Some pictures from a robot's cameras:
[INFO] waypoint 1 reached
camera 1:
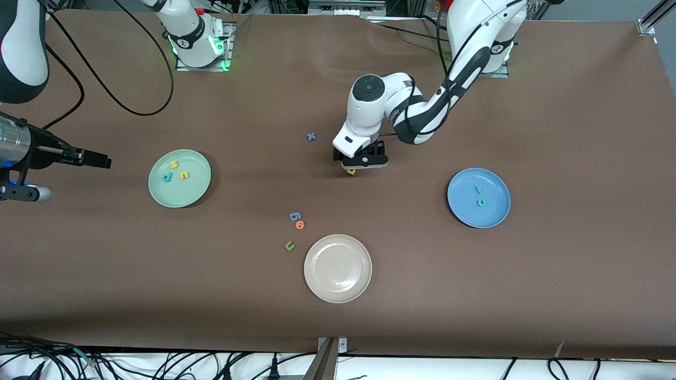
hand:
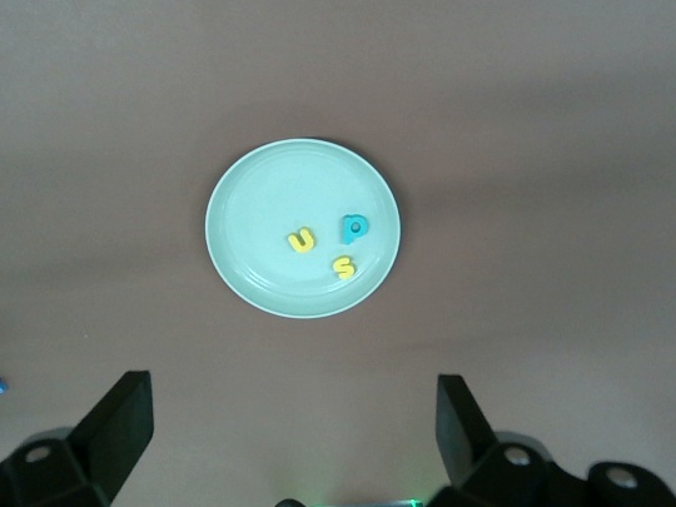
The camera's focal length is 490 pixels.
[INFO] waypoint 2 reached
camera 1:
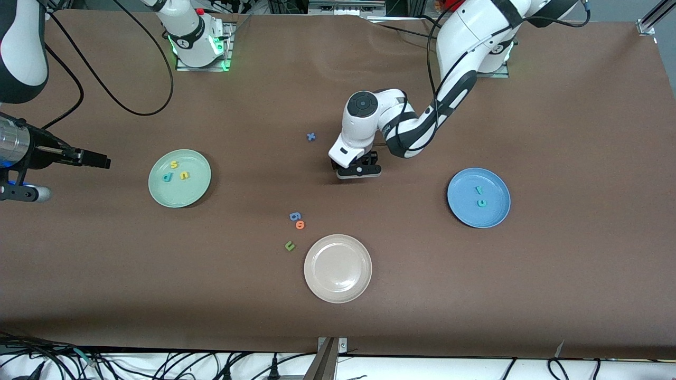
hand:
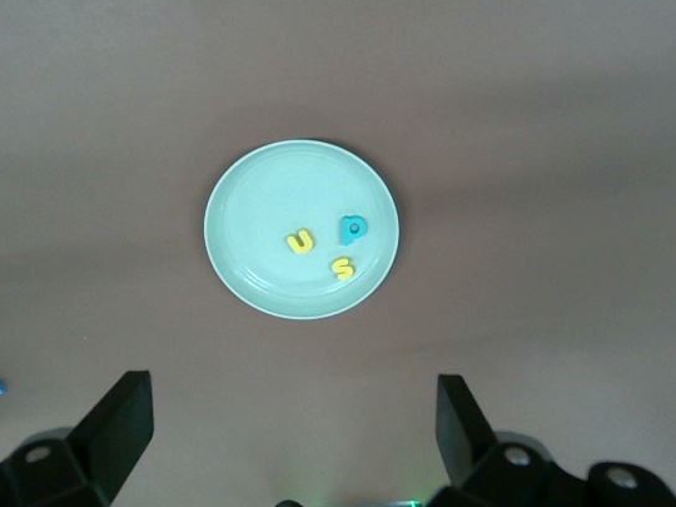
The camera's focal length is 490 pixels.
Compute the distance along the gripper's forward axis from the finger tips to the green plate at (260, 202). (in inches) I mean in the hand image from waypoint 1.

About 13.5 inches, forward only.

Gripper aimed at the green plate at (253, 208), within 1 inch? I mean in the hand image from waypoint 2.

No.

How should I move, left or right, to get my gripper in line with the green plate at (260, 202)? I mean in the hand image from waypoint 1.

The answer is left.

